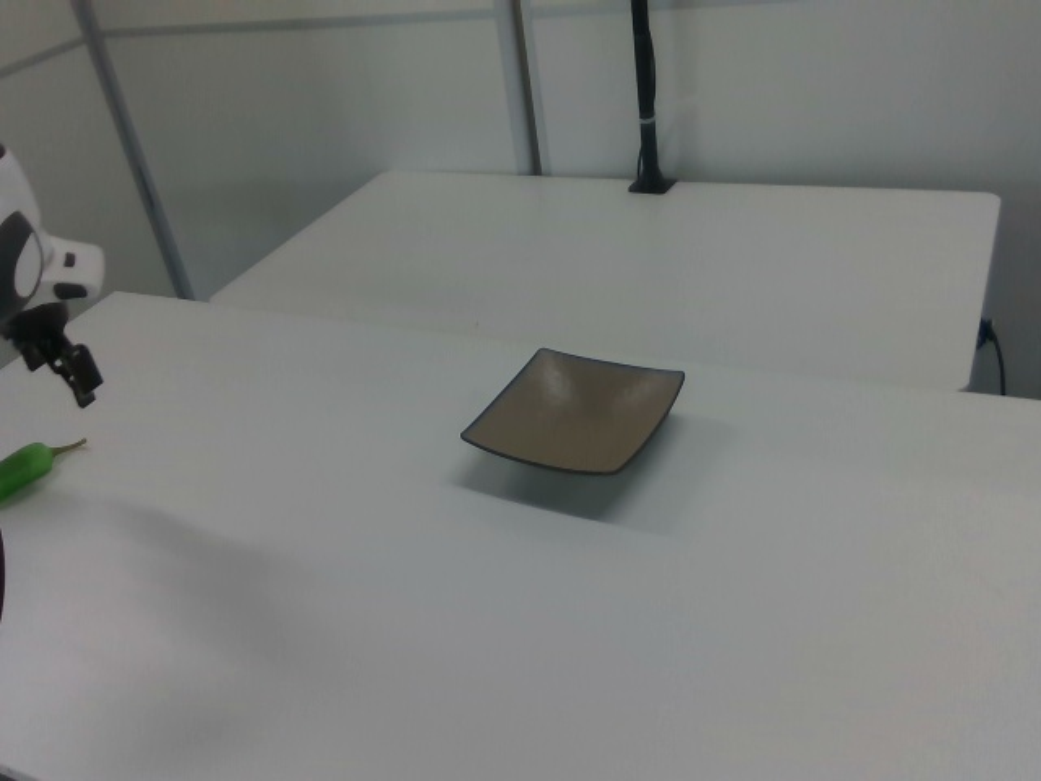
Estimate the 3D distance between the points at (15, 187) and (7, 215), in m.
0.03
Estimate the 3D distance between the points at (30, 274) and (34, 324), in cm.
13.7
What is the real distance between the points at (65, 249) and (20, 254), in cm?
13.9
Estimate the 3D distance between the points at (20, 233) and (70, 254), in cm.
12.0
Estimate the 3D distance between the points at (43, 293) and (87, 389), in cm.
13.9
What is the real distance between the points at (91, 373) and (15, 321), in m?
0.10
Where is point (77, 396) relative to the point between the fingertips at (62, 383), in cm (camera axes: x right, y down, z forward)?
3.6, 1.6, -4.0
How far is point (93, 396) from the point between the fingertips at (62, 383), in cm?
5.8
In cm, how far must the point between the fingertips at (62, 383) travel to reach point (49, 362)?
8.4
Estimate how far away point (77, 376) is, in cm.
112.5
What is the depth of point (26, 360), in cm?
120.5
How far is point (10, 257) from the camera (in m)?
0.93
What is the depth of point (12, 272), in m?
0.93
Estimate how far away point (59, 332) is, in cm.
111.5
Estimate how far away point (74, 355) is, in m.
1.11
